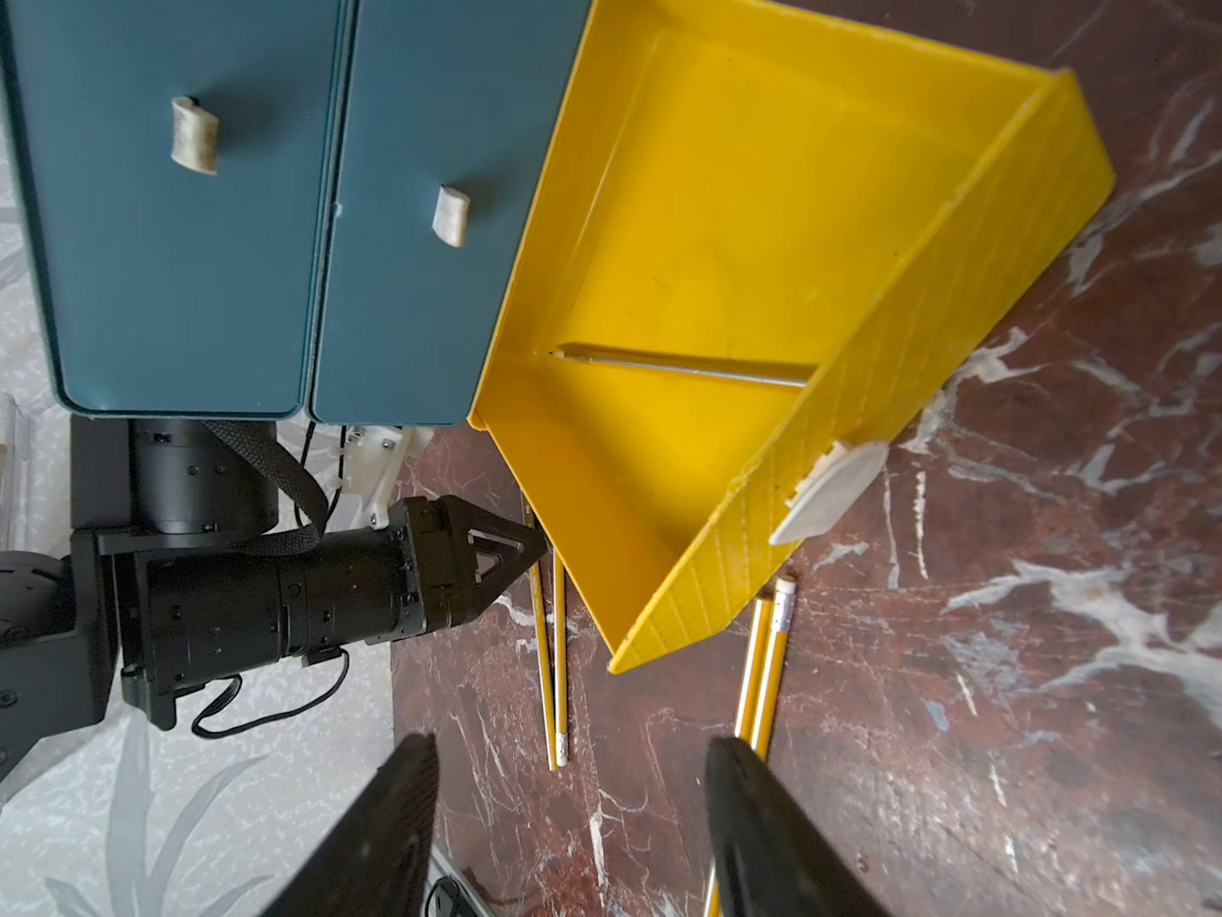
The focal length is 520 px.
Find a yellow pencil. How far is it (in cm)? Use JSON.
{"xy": [762, 603], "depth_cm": 20.8}
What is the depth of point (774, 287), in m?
0.203
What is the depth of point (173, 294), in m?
0.173
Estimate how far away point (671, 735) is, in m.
0.255
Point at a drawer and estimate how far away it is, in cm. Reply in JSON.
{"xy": [461, 68], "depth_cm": 16.8}
